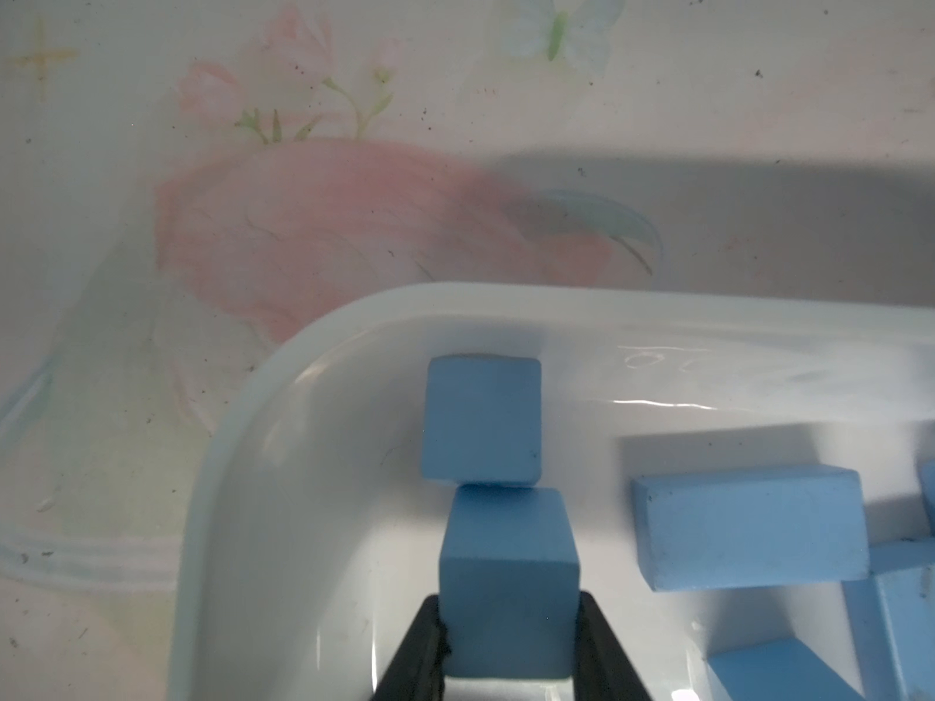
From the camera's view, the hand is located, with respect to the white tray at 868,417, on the left.
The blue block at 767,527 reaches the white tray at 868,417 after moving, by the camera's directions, 3.7 cm to the right, 2.8 cm up and 0.9 cm forward.
